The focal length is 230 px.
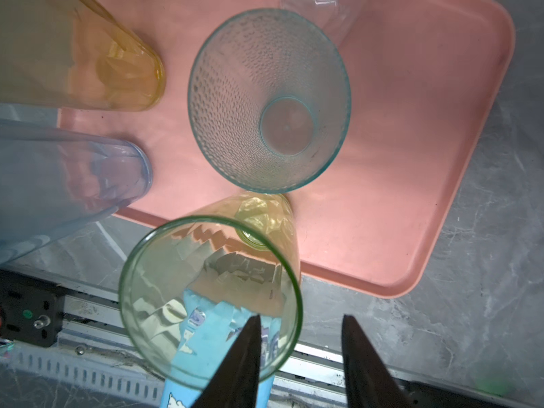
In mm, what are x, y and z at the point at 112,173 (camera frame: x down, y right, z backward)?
(-23, -124, -197)

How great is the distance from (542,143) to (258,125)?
0.276 meters

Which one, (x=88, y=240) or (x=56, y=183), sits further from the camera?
(x=88, y=240)

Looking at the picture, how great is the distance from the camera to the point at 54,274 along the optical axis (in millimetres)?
292

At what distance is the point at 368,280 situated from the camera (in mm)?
240

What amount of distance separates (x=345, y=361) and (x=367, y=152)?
0.583 ft

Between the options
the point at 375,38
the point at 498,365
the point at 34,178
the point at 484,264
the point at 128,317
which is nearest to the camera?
the point at 128,317

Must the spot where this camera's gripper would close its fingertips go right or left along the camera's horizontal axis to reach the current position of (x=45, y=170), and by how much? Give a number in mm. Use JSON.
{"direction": "left", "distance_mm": 139}

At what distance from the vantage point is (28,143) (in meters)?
0.144

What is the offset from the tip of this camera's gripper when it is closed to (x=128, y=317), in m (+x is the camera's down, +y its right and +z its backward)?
(0.001, -0.075, -0.019)

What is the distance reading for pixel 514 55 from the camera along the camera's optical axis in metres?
0.180

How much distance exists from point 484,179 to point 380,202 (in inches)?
4.17

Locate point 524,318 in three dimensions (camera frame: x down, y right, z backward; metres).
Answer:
(0.122, 0.284, -0.227)

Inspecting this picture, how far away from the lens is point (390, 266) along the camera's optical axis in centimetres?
23.3

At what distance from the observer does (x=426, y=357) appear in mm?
253

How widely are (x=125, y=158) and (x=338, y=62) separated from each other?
193mm

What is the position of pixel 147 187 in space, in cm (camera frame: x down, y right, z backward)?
(-1.6, -12.2, -24.5)

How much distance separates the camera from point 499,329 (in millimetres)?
234

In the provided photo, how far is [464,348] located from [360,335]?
0.914 feet

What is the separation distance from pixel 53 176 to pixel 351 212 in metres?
0.225

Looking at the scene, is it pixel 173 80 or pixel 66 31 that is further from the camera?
pixel 173 80

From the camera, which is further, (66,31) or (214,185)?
(214,185)

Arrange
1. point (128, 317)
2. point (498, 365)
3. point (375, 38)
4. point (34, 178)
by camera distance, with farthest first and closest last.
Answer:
point (498, 365) → point (375, 38) → point (34, 178) → point (128, 317)

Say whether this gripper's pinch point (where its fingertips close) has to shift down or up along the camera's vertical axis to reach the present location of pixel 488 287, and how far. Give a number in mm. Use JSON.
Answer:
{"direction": "down", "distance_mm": 39}

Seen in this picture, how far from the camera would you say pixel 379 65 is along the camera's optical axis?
0.644 feet

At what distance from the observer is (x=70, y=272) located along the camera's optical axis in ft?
0.949

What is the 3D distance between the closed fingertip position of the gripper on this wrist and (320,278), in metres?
0.150
